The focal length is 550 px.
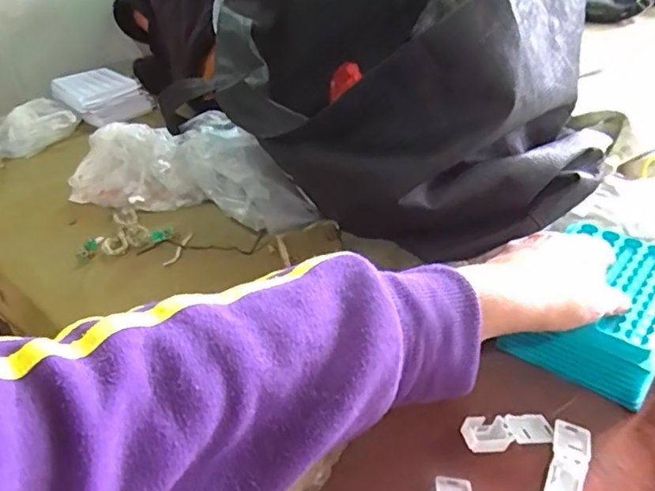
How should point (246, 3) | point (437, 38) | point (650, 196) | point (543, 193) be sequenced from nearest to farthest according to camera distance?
1. point (437, 38)
2. point (543, 193)
3. point (246, 3)
4. point (650, 196)

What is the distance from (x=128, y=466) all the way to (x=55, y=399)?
1.32 inches

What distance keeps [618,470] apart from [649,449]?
2.9cm

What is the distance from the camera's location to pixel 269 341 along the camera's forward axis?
224mm

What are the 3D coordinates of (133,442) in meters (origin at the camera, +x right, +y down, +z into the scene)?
(-0.068, 0.069, 0.187)

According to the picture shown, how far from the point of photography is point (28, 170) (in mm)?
649

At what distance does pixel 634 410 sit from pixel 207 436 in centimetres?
30.3

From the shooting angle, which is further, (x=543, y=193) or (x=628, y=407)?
(x=543, y=193)

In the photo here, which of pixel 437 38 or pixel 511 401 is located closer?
pixel 437 38

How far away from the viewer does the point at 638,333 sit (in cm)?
37.4

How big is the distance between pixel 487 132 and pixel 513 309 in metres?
0.131

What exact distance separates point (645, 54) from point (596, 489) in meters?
0.816

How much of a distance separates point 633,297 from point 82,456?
1.210 ft

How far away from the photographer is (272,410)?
223 millimetres

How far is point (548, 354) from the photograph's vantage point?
399 millimetres

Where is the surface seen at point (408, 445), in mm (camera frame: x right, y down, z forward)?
(50, 125, 352)

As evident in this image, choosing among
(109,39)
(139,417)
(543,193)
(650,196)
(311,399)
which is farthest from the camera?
(109,39)

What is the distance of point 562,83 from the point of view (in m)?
0.411

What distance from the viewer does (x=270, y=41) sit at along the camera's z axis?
23.43 inches

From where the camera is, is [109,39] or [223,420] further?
[109,39]

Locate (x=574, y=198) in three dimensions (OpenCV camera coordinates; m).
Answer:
(0.185, -0.036, 0.440)

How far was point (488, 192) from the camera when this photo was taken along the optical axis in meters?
0.409

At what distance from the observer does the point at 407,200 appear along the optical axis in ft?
1.257
